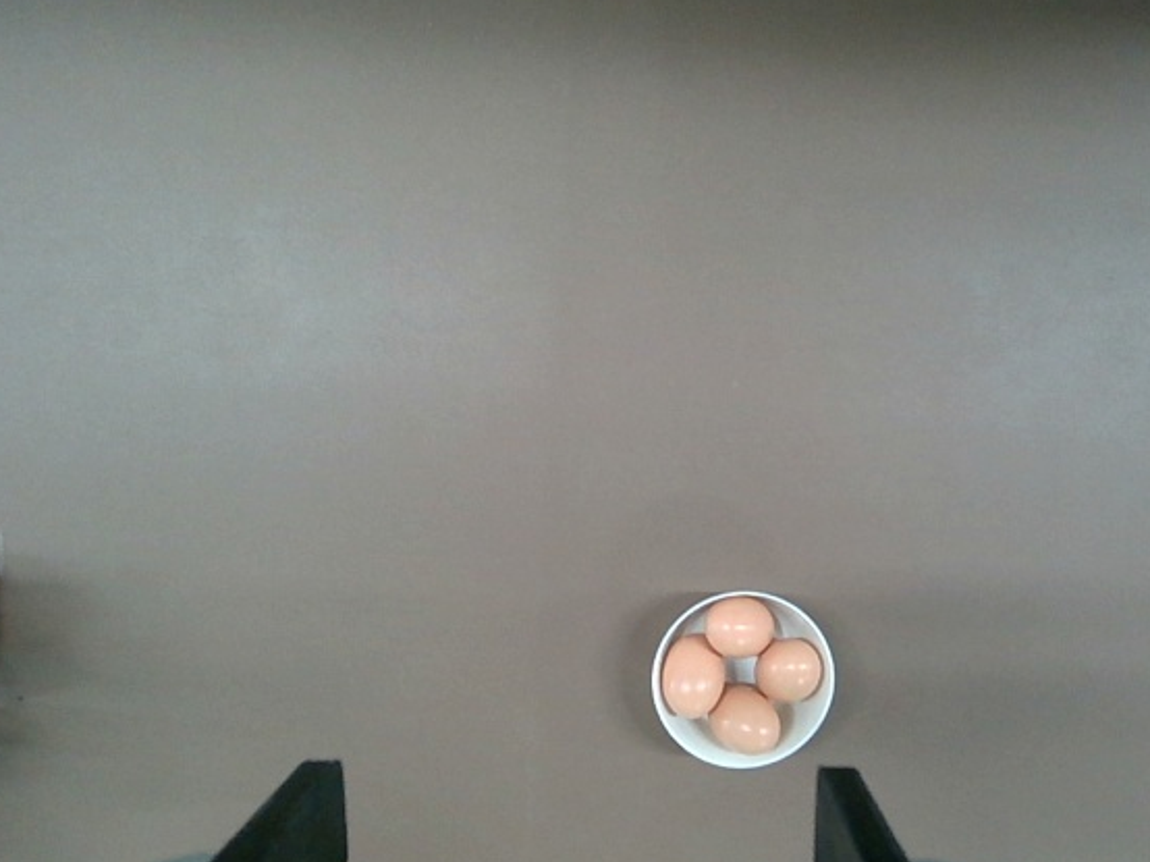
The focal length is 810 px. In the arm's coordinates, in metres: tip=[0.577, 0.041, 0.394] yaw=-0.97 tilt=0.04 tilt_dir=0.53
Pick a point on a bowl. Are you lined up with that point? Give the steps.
Bowl: pixel (804, 717)
Spot straight below the gripper: (617, 535)
Error right in the image ≈ 0.121 m
Error up in the image ≈ -0.118 m
Image right, in the arm's axes = (cos(yaw), sin(yaw)) = (cos(-0.97), sin(-0.97)) = (0.565, -0.825)
Image up, in the arm's axes = (-sin(yaw), cos(yaw)) = (0.825, 0.565)
Move = error right × image right + error up × image up = 0.121 × (0.565, -0.825) + (-0.118) × (0.825, 0.565) = (-0.029, -0.166) m
Goal = tip + move = (0.577, 0.041) + (-0.029, -0.166) = (0.548, -0.125) m
Distance to move = √((-0.029)² + (-0.166)²) = 0.169 m
Lined up (within 0.02 m)? 0.169 ≥ 0.02, so no
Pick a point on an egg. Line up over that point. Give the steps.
Egg: pixel (744, 721)
Spot straight below the gripper: (617, 535)
Error right in the image ≈ 0.078 m
Error up in the image ≈ -0.113 m
Image right, in the arm's axes = (cos(yaw), sin(yaw)) = (cos(-0.97), sin(-0.97)) = (0.565, -0.825)
Image up, in the arm's axes = (-sin(yaw), cos(yaw)) = (0.825, 0.565)
Move = error right × image right + error up × image up = 0.078 × (0.565, -0.825) + (-0.113) × (0.825, 0.565) = (-0.049, -0.128) m
Goal = tip + move = (0.577, 0.041) + (-0.049, -0.128) = (0.528, -0.087) m
Distance to move = √((-0.049)² + (-0.128)²) = 0.137 m
Lined up to begin with (within 0.02 m)? 0.137 ≥ 0.02, so no
